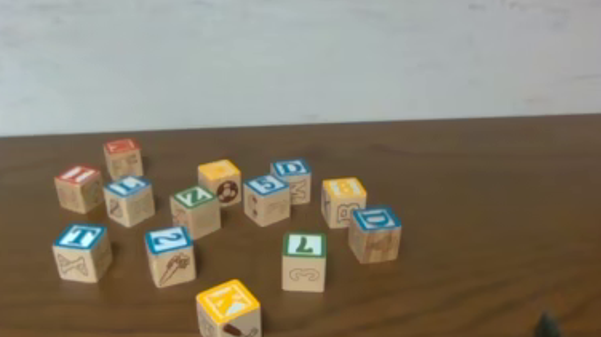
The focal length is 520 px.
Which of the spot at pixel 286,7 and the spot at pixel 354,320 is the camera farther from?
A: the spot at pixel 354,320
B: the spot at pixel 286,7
B: the spot at pixel 286,7
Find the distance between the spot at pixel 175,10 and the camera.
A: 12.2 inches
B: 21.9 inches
B: 21.9 inches
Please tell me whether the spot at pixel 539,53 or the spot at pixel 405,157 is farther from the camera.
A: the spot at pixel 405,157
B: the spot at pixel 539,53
B: the spot at pixel 539,53
